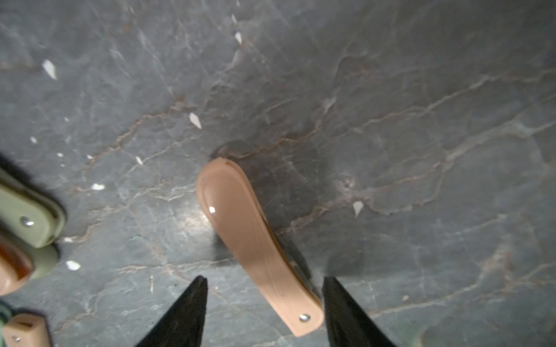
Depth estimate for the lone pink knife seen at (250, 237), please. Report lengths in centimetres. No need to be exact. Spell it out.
Nine centimetres

